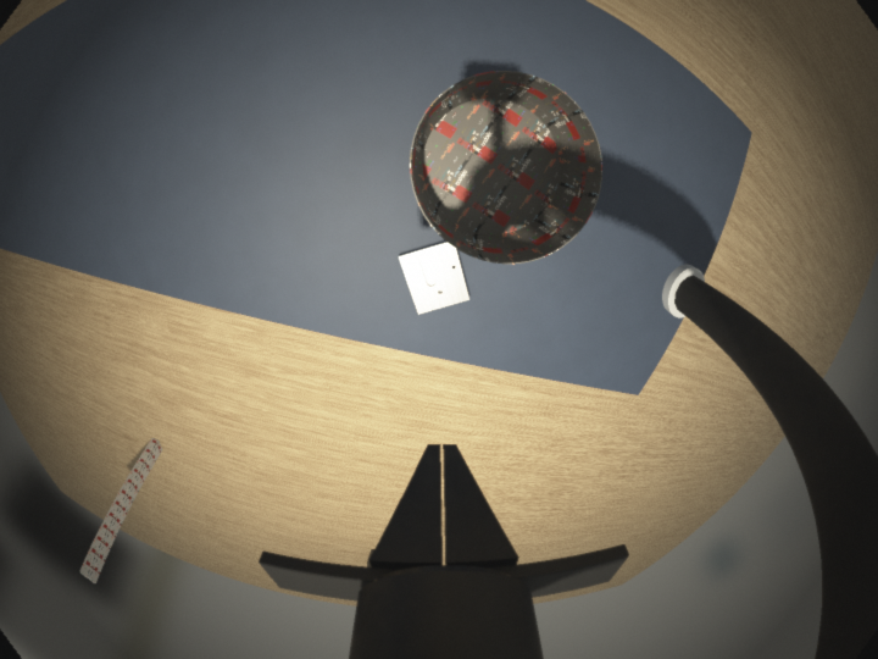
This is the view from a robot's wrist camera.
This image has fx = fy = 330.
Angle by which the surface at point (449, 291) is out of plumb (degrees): 89 deg
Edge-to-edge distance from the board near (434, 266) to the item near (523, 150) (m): 0.016 m
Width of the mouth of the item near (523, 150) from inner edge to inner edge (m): 0.190 m
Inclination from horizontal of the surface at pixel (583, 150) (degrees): 84 deg
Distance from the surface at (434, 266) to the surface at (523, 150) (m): 0.179 m
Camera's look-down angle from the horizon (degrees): 61 deg
